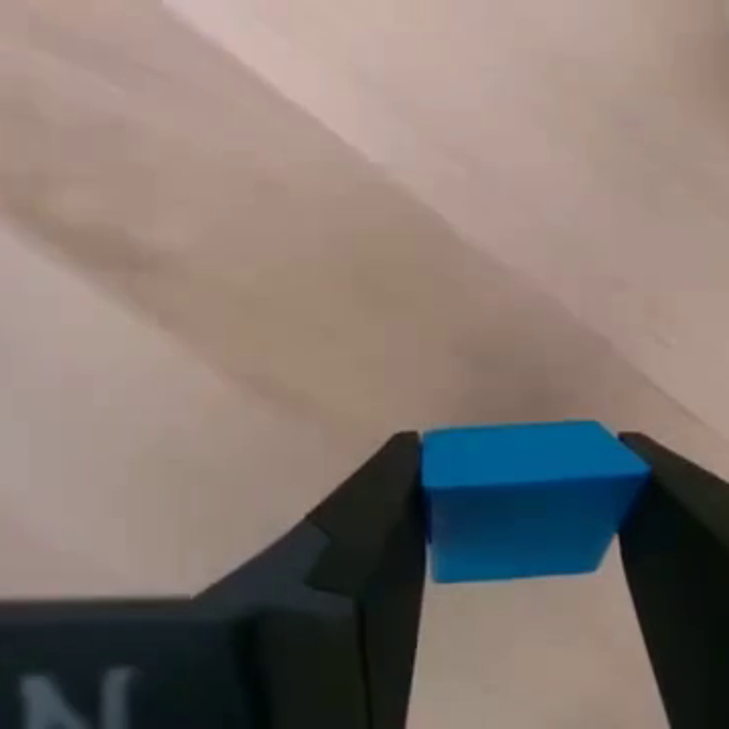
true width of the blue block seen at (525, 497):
1.1 inches
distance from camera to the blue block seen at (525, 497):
3.4 inches
